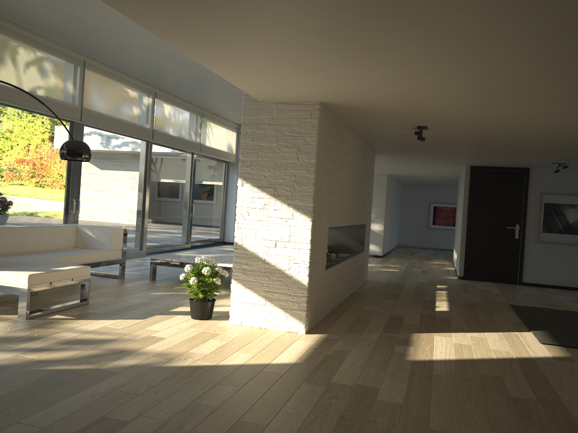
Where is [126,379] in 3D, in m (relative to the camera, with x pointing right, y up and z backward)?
(-0.94, -0.98, -2.90)

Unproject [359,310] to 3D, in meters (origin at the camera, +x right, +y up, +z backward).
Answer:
(0.75, -1.07, -5.32)

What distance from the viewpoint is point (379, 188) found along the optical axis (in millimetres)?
11666

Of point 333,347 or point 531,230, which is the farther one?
point 531,230

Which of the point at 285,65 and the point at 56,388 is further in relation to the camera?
the point at 285,65

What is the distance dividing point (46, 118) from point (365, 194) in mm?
4437

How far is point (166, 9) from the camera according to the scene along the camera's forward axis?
2365 millimetres

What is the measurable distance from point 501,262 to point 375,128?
4.43 meters

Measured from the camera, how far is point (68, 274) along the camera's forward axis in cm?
452

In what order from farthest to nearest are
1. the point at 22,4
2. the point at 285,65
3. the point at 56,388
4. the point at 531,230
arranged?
the point at 531,230
the point at 22,4
the point at 285,65
the point at 56,388

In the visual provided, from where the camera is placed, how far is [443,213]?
15.6 meters

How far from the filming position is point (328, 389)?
2950 millimetres

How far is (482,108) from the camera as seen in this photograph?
4.05 m

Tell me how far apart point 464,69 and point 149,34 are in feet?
14.2

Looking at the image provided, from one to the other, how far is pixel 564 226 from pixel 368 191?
349 centimetres

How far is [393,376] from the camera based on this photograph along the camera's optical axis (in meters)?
3.26

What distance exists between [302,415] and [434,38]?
6.64 feet

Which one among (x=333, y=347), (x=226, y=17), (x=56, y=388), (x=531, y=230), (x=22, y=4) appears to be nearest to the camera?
(x=226, y=17)

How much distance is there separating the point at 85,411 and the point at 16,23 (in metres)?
5.32

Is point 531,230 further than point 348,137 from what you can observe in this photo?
Yes

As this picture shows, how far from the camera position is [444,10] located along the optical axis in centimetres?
217

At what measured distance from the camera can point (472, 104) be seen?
3.91m

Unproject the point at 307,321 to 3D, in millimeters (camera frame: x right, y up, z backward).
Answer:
(160, -939, -4230)
